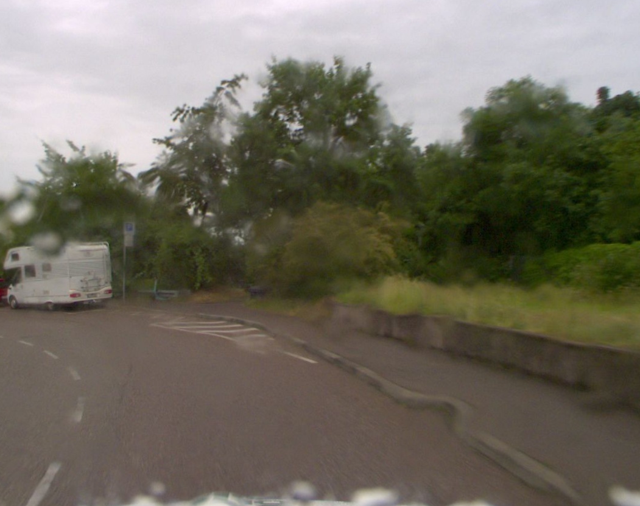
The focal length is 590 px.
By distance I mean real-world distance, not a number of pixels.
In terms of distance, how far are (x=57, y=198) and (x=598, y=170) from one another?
25234mm

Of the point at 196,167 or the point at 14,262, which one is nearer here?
the point at 14,262

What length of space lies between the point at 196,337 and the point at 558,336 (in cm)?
881

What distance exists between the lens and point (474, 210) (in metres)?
27.9

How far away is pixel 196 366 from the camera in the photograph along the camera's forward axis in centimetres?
986

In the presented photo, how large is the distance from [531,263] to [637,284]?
9.57m

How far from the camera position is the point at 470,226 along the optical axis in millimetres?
27542

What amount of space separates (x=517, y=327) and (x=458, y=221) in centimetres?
1874

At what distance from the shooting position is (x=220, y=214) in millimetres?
30522

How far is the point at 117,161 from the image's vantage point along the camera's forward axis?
112 feet

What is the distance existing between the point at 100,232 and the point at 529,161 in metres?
21.8

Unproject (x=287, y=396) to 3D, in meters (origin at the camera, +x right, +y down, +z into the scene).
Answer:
(-0.44, 1.74, 7.18)

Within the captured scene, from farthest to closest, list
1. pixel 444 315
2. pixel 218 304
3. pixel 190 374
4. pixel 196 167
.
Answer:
pixel 196 167, pixel 218 304, pixel 444 315, pixel 190 374

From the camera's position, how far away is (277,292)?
71.8 ft

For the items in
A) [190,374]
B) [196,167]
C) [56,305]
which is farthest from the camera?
[196,167]

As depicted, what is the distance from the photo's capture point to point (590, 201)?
24.0 metres

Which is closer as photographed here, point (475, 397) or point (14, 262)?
point (475, 397)

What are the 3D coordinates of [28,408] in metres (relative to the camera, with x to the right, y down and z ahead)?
(-3.76, 1.97, 7.05)

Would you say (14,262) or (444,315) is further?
(14,262)

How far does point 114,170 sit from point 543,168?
22828mm

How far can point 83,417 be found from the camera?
649 centimetres

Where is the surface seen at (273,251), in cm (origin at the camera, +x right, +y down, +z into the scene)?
(-179, -3, 2093)

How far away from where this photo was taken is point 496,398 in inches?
256
